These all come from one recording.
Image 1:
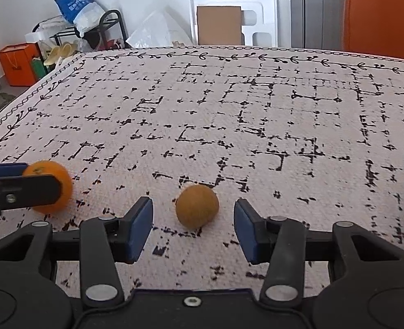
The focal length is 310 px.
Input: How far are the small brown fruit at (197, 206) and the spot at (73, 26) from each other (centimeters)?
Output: approx. 187.4 cm
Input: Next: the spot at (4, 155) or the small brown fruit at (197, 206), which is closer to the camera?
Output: the small brown fruit at (197, 206)
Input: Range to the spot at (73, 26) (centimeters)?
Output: approx. 164.6 cm
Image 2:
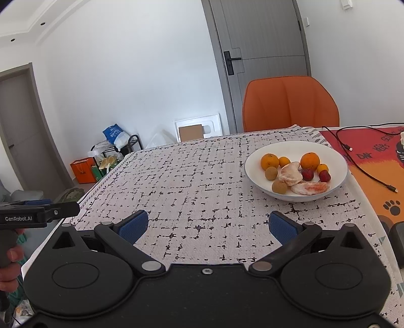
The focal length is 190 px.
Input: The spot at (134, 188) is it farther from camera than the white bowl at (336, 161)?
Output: yes
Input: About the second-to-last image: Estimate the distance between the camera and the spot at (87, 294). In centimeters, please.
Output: approx. 5.8 cm
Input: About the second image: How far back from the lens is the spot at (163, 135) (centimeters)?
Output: approx. 187.3 cm
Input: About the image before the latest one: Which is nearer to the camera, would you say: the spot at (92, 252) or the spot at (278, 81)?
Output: the spot at (92, 252)
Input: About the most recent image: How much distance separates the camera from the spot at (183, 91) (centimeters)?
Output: approx. 174.6 cm
